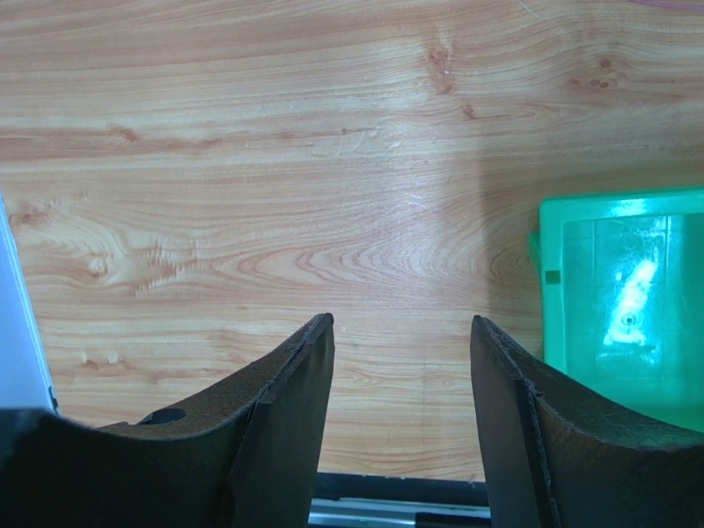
Quick one: depth of the spot at pixel [221, 288] (cm)? Roughly is fine. Number only.

35

Of the spot at pixel [83, 350] and the spot at pixel [683, 280], which has the smaller depth?

spot at pixel [683, 280]

Straight-line distance, the spot at pixel [512, 508] to the spot at pixel [215, 259] (cm)? Roughly is fine. Number only.

29

Work out how far the spot at pixel [446, 286] is from the camera's viewpoint. Measure in cm. Roughly is fine. Number only.

31

The spot at pixel [318, 152] is less than 10 cm from camera, true?

nope

dist the spot at pixel [83, 350] to the spot at pixel [683, 280] (cm)? Roughly is fine. Number only.

43

distance camera the spot at pixel [215, 259]
Measure in cm. Roughly is fine. Number only.

34

The spot at pixel [221, 288] and the spot at pixel [318, 152]: distance (cm)? Roughly is fine. Number only.

12

